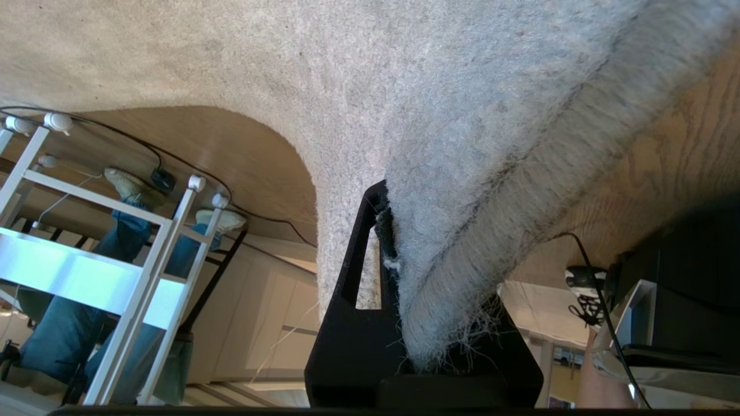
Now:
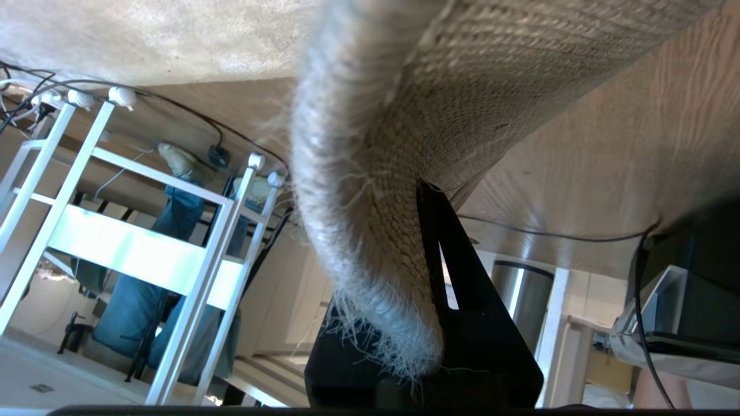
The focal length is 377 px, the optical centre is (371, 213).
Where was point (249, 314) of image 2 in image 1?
[203, 338]
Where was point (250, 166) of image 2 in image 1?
[189, 188]
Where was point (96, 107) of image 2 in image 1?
[33, 132]
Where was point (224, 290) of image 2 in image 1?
[163, 309]
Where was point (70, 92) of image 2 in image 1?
[8, 118]
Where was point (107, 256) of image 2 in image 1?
[45, 279]
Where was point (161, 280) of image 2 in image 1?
[98, 301]
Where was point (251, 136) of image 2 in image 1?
[188, 159]
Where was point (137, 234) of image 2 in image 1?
[75, 257]
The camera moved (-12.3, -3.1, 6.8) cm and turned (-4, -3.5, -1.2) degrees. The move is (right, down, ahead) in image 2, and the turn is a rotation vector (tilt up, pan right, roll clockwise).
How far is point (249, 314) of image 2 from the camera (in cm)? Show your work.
Match in image 1: (203, 338)
Lens distortion: small
With the camera's turn undone = (203, 338) rotated by (4, 3.5, 1.2) degrees = (231, 304)
Parallax in x = 231 − 249 = -18 px
Pixels from centre = 231 − 371 = -140 px
Depth = (focal length × move right − pixels from centre × move ahead) / parallax = (377 × (-12.3) − (-140) × 6.8) / (-18) = (-4637.1 − (-952)) / (-18) = -3685.1 / (-18) = 204.7 cm
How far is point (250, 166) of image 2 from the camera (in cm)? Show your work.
Match in image 1: (189, 188)
Lens distortion: small
With the camera's turn undone = (189, 188) rotated by (4, 3.5, 1.2) degrees = (216, 159)
Parallax in x = 216 − 250 = -34 px
Pixels from centre = 216 − 371 = -155 px
Depth = (focal length × move right − pixels from centre × move ahead) / parallax = (377 × (-12.3) − (-155) × 6.8) / (-34) = (-4637.1 − (-1054)) / (-34) = -3583.1 / (-34) = 105.4 cm
